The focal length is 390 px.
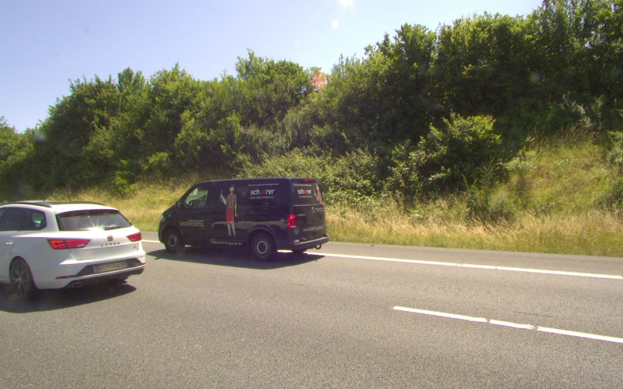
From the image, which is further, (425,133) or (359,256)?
(425,133)

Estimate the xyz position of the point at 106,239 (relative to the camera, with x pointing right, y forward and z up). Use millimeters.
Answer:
(-3064, 5679, -638)

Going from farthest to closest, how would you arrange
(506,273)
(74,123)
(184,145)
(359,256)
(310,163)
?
(74,123) → (184,145) → (310,163) → (359,256) → (506,273)

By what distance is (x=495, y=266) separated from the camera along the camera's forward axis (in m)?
8.72

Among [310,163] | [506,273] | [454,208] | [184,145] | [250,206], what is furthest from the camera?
[184,145]

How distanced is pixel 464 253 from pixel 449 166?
26.3 ft

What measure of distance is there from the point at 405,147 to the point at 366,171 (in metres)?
2.15

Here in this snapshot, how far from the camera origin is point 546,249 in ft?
35.9

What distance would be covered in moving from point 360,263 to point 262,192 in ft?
8.99

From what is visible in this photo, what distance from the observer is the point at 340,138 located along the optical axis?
2335 centimetres

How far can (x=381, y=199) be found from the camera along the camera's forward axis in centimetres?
1782

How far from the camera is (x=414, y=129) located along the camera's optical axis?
74.6 feet

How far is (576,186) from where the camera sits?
15.8 m

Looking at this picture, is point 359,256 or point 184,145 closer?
point 359,256

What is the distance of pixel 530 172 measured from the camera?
1638cm

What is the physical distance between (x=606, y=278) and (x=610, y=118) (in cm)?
1452

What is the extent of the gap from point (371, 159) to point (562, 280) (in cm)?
1256

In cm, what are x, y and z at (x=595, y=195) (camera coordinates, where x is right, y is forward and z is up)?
(997, 1465, -4)

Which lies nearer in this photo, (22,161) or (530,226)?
(530,226)

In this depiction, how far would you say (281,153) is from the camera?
2530cm

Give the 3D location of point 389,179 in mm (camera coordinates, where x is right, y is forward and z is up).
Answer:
(3514, 18284, 642)

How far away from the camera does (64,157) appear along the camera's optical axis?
1368 inches

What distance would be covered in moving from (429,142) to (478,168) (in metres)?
2.62
